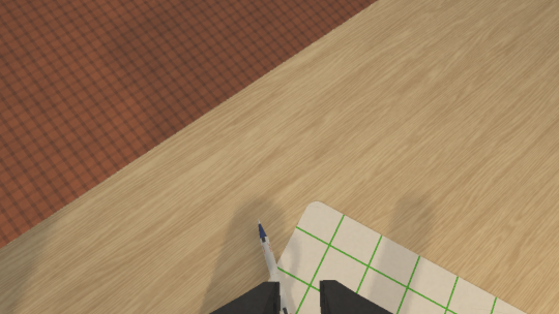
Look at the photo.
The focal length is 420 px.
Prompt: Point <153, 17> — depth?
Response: Close to 1.422 meters.

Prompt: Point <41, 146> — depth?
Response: Close to 1.230 meters.

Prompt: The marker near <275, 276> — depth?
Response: Close to 0.519 meters.

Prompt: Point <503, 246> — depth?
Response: Close to 0.578 meters.

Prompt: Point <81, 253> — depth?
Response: Close to 0.516 meters.

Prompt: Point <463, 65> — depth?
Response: Close to 0.679 meters.

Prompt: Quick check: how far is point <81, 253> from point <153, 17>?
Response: The distance is about 1.087 meters.

